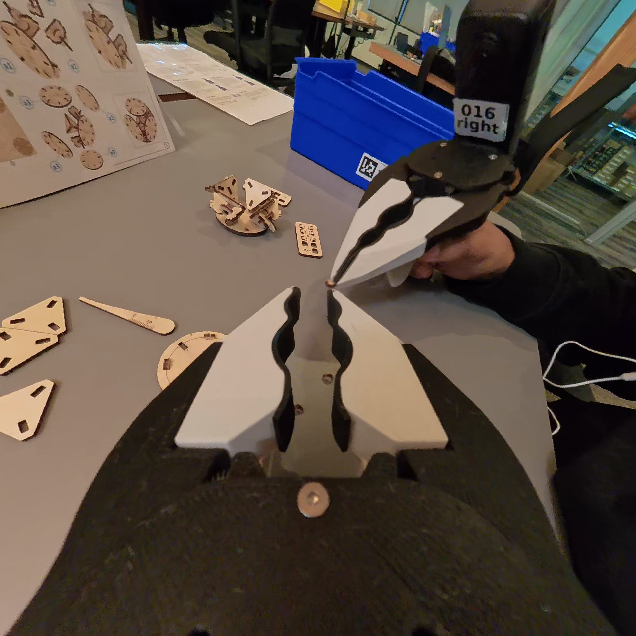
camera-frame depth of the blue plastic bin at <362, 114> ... 34 centimetres
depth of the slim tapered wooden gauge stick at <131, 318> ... 17 centimetres
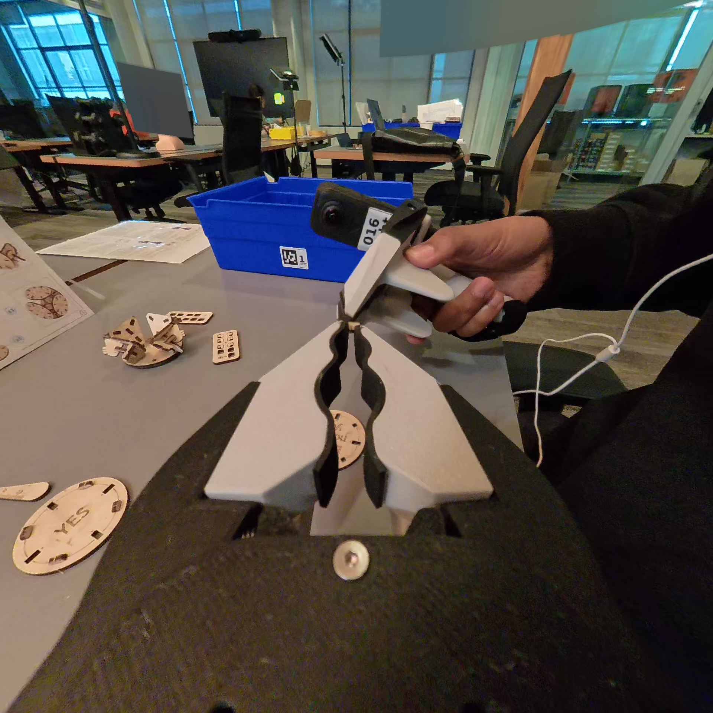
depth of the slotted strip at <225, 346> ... 31 centimetres
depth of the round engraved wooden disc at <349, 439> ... 22 centimetres
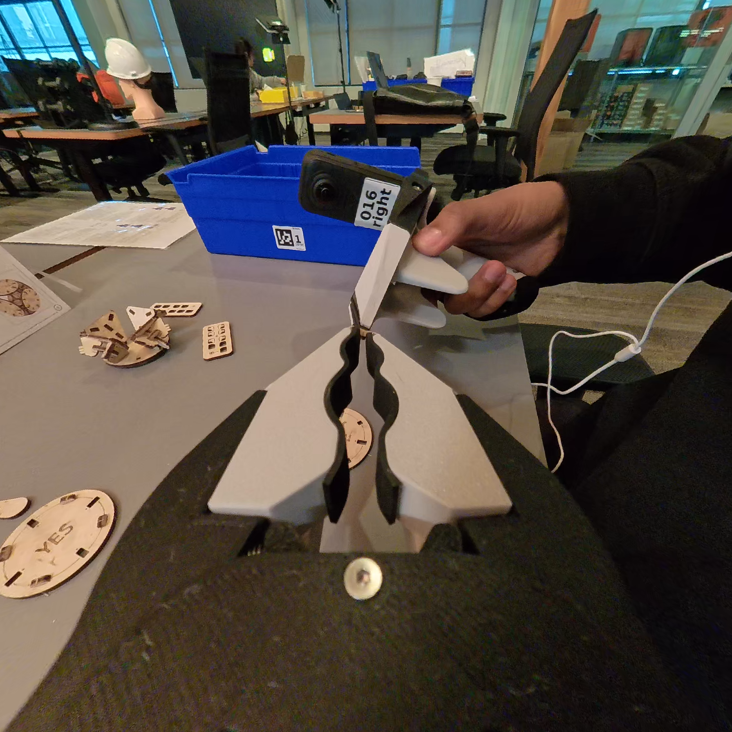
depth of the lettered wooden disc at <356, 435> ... 21 centimetres
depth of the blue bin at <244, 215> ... 39 centimetres
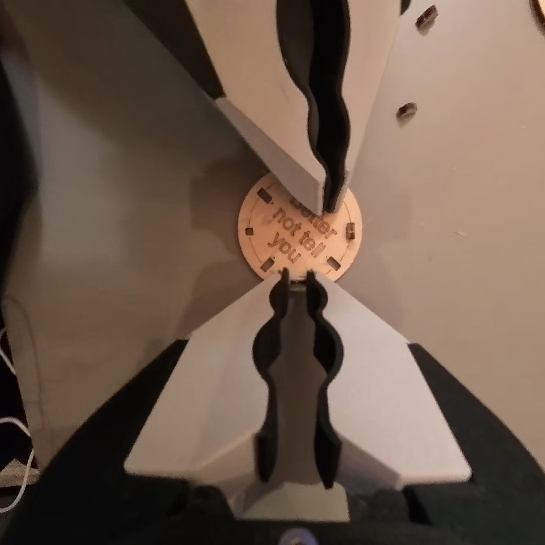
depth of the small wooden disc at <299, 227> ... 15 centimetres
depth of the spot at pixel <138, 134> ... 16 centimetres
